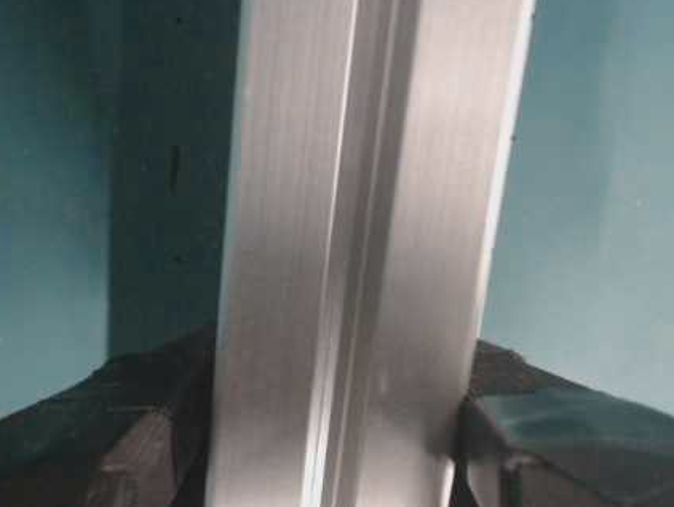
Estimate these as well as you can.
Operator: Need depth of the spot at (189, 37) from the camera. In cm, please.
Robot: 16.5 centimetres.
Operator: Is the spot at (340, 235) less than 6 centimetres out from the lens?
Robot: No.
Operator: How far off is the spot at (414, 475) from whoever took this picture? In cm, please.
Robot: 11.8 centimetres.
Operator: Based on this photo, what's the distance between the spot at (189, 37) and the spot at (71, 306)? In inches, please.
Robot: 2.0 inches.
